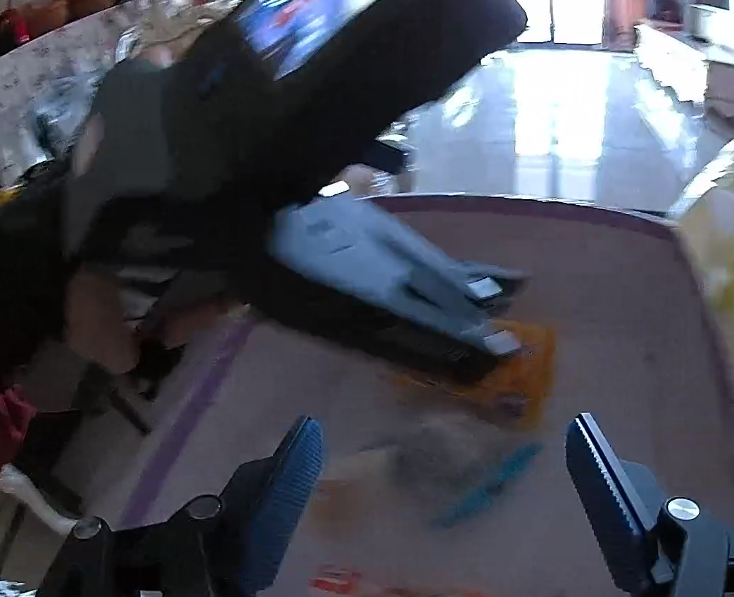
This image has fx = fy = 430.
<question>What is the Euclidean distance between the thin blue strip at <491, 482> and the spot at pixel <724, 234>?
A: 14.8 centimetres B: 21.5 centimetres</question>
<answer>B</answer>
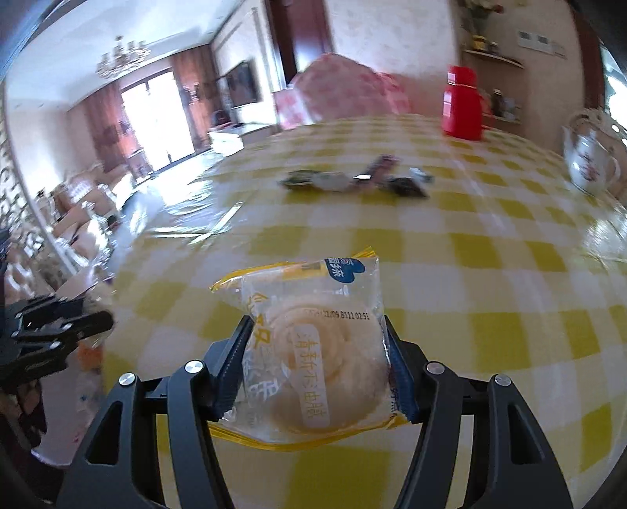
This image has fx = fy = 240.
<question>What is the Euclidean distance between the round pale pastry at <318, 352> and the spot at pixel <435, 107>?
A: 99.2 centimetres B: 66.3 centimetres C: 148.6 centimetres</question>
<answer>C</answer>
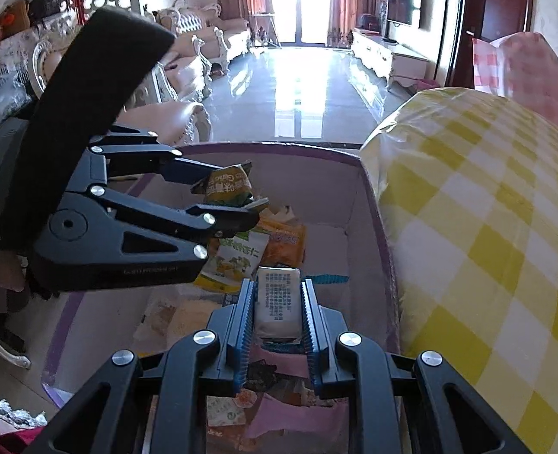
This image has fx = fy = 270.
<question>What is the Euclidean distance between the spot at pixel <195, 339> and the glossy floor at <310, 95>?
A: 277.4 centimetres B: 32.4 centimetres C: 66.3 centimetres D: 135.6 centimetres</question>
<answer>A</answer>
